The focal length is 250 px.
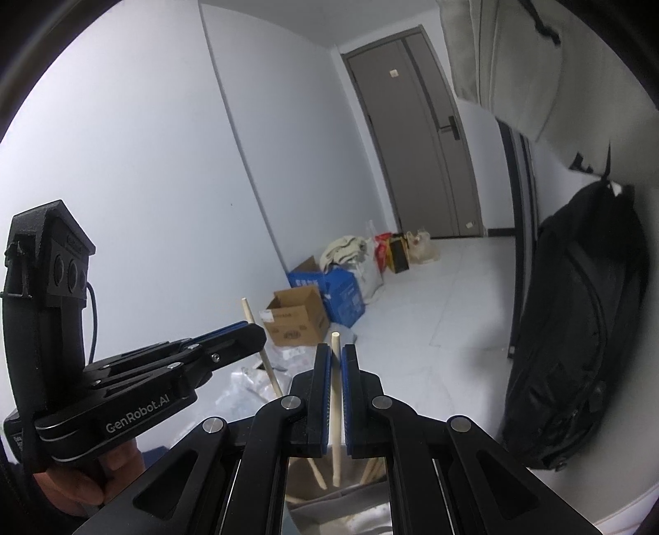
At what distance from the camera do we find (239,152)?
108.9 cm

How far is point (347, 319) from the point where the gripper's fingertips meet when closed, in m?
1.247

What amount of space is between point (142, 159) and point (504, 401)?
1.645m

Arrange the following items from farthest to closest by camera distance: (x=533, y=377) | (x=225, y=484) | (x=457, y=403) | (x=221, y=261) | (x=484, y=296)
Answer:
1. (x=484, y=296)
2. (x=221, y=261)
3. (x=457, y=403)
4. (x=533, y=377)
5. (x=225, y=484)

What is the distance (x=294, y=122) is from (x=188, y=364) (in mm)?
1714

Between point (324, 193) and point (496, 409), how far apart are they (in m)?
1.573

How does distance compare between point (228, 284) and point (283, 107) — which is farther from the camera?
point (283, 107)

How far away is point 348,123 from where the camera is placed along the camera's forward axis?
189.4cm

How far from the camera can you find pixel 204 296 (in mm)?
980

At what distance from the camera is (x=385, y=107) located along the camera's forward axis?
1838 millimetres

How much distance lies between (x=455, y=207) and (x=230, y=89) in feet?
6.497

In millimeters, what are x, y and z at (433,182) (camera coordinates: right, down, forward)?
(867, -929, 2009)

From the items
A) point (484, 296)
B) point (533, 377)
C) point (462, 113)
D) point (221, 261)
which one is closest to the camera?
point (533, 377)

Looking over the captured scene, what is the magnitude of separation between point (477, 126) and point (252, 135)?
67.08 inches

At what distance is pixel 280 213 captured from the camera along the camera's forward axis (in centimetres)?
133.9

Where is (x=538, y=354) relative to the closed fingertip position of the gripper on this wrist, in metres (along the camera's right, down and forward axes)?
(0.260, 0.053, 0.112)

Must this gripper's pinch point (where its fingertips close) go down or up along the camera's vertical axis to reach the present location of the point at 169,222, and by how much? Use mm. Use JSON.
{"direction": "up", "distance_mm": 292}

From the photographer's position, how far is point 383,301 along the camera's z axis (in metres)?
1.557

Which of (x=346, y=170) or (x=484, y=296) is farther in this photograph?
(x=346, y=170)

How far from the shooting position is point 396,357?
1091mm

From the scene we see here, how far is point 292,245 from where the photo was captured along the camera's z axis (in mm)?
1419

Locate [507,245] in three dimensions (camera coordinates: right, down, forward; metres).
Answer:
(1.370, -0.327, 1.686)

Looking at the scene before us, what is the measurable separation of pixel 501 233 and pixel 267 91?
7.012 feet

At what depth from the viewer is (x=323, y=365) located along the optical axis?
10.2 centimetres

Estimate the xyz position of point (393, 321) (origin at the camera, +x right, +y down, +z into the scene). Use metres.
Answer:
(0.308, 0.191, 1.345)

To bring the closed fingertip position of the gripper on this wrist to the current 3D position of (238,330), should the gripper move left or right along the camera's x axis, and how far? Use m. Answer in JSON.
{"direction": "left", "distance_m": 0.058}

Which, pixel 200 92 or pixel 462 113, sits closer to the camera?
pixel 200 92
